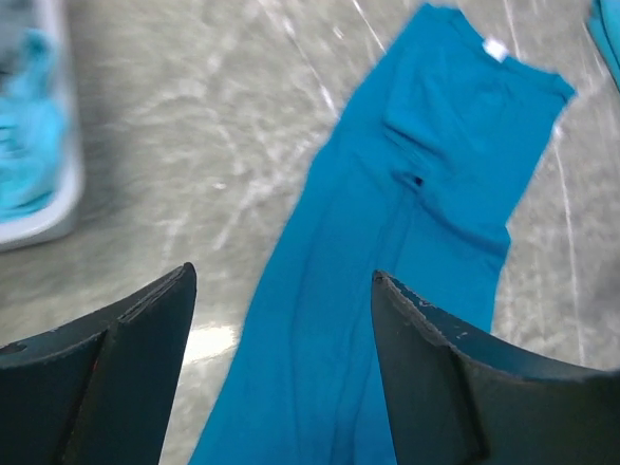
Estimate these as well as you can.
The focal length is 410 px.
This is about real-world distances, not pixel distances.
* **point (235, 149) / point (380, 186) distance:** 15.7 cm
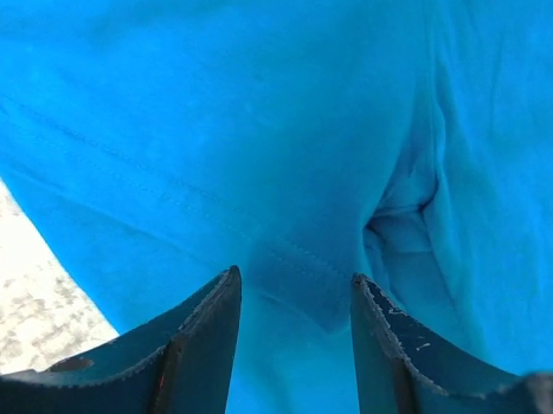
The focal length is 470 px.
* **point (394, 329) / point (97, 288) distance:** 11.8 cm
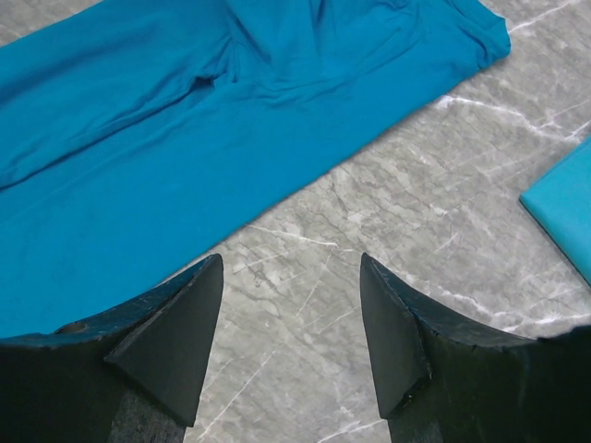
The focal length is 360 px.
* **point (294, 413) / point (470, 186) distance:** 24.9 cm
